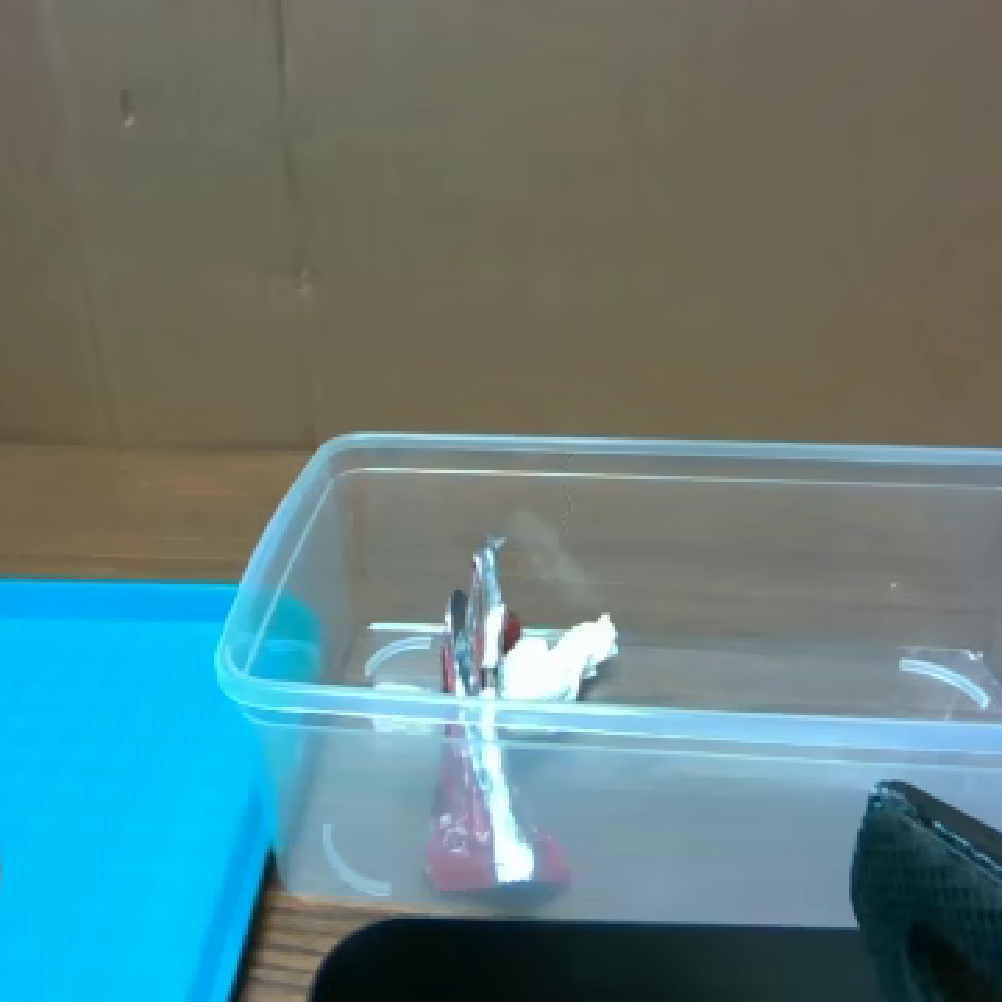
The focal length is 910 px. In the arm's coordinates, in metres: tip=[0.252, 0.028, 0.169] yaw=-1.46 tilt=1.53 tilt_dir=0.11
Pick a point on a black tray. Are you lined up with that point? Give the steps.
Black tray: pixel (427, 933)
Spot straight below the gripper: below the picture
Error right in the picture ≈ 0.000 m
Error up in the picture ≈ 0.096 m
Picture right, in the arm's axes = (cos(yaw), sin(yaw)) = (cos(-1.46), sin(-1.46)) = (0.111, -0.994)
Picture up, in the arm's axes = (-sin(yaw), cos(yaw)) = (0.994, 0.111)
Move = error right × picture right + error up × picture up = 0.000 × (0.111, -0.994) + 0.096 × (0.994, 0.111) = (0.095, 0.011) m
New position = tip + move = (0.252, 0.028) + (0.095, 0.011) = (0.347, 0.039) m
Length of the move = √(0.095² + 0.011²) = 0.096 m
Lined up (within 0.02 m)? 0.096 ≥ 0.02, so no
